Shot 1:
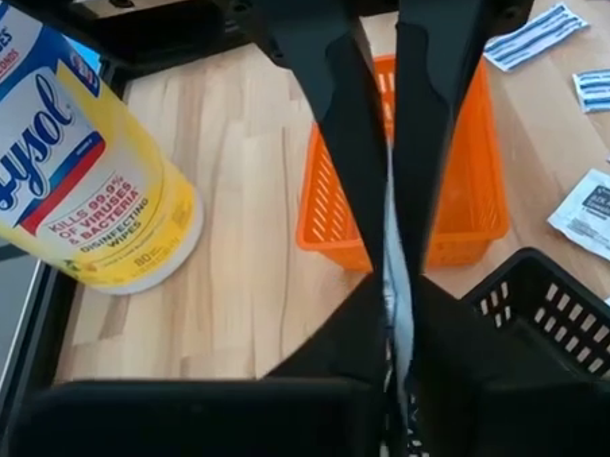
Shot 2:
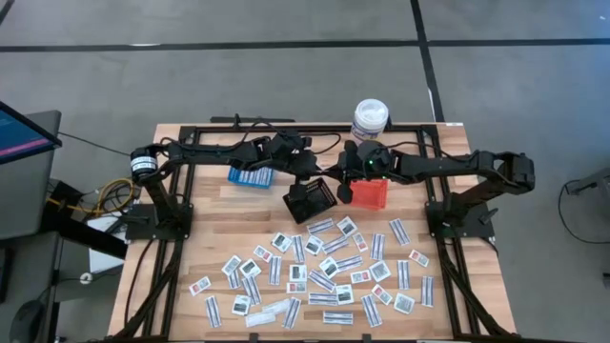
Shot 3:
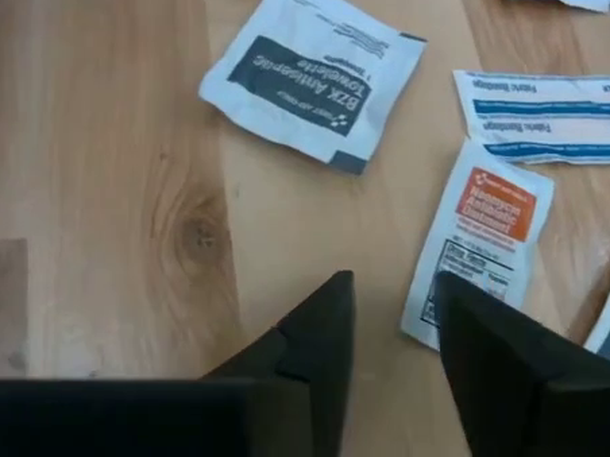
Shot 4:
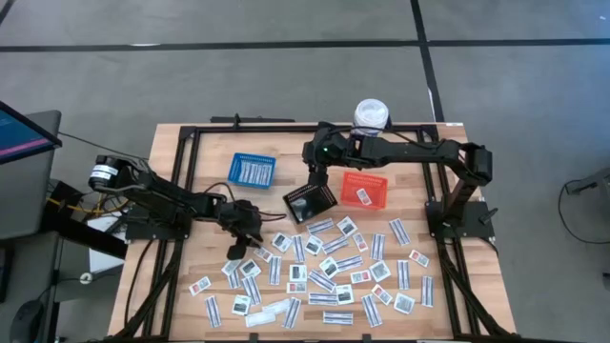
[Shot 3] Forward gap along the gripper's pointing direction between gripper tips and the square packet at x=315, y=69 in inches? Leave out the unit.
1.4
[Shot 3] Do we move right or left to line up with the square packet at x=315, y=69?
left
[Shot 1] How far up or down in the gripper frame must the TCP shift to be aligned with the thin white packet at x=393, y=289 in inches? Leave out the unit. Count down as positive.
-0.4
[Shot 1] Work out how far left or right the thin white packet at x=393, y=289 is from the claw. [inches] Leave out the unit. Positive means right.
-0.1
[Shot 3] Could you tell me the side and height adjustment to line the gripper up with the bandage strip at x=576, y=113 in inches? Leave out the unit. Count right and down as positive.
(2.6, -1.5)
